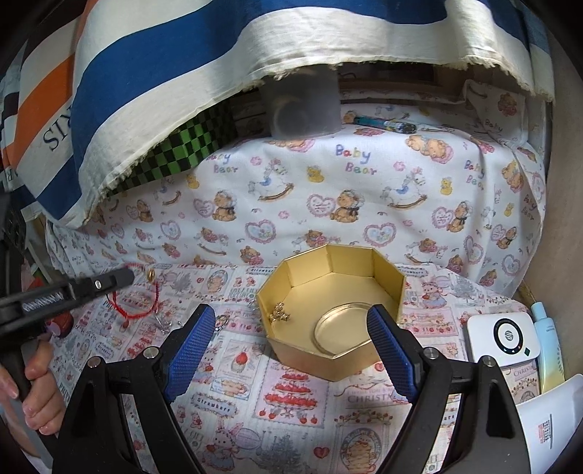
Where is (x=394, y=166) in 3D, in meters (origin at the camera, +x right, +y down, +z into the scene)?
(0.090, -0.070, 0.173)

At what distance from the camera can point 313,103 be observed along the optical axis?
0.579 ft

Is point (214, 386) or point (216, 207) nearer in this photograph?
point (214, 386)

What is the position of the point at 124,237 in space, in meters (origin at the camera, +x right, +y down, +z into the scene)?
(-0.283, -0.015, 0.301)

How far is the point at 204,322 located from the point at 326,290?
0.150 m

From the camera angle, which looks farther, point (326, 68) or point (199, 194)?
point (199, 194)

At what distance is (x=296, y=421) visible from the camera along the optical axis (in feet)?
0.411

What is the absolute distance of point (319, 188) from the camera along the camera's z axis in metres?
0.210

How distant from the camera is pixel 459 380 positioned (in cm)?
5.2

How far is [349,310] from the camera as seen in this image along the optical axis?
0.198 m

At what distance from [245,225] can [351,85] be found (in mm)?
236

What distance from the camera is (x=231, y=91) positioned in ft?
0.516

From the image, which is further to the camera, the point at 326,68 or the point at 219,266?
the point at 219,266

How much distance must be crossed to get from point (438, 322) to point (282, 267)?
0.540 feet

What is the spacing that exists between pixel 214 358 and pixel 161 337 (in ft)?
0.258

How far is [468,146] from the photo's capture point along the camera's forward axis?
147mm

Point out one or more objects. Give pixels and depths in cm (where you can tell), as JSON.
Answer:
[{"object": "gold box", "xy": [330, 310], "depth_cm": 19.7}, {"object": "small gold ring", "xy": [150, 274]}, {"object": "red cord bracelet", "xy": [137, 297]}, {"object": "printed cloth", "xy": [292, 408], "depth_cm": 13.4}, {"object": "small gold trinket", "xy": [279, 315], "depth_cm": 20.4}]

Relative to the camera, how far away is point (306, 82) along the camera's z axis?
0.536 feet
